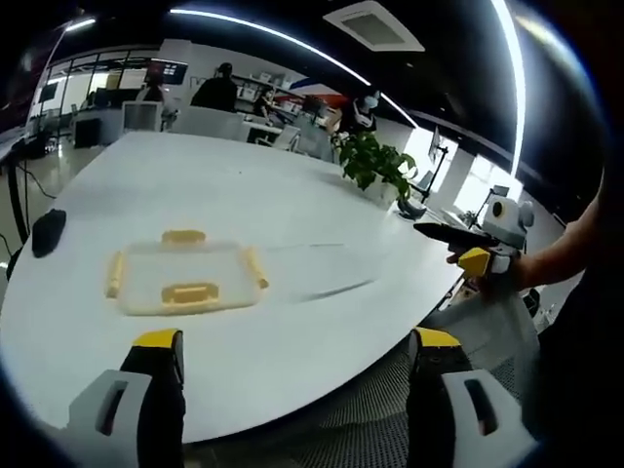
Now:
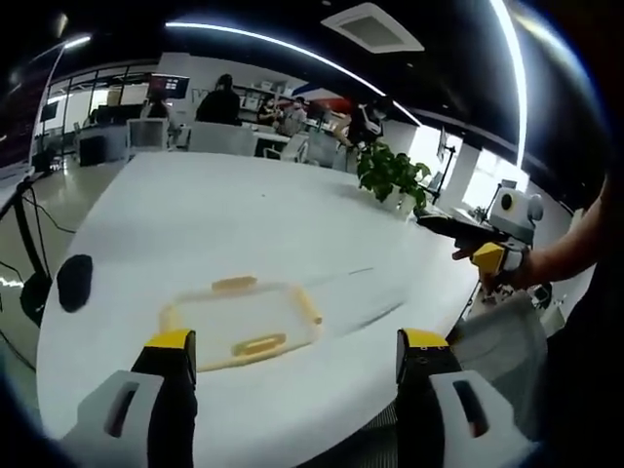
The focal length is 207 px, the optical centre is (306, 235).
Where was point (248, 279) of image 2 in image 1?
[195, 233]
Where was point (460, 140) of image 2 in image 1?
[456, 145]
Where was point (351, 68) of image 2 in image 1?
[350, 65]
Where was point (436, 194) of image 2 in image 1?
[425, 193]
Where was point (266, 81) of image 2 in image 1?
[265, 73]
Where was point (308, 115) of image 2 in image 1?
[303, 109]
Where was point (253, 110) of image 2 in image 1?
[249, 101]
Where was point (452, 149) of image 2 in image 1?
[445, 150]
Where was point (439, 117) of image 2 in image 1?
[436, 120]
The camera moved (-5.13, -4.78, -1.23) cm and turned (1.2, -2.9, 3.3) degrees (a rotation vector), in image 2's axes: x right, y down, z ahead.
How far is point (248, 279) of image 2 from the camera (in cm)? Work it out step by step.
Match in image 1: (195, 233)
Lens distortion: too large to triangulate
Depth ≈ 26.0 cm
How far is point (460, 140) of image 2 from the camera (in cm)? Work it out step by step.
Match in image 1: (456, 145)
Lens distortion: too large to triangulate
Depth ≈ 413.4 cm
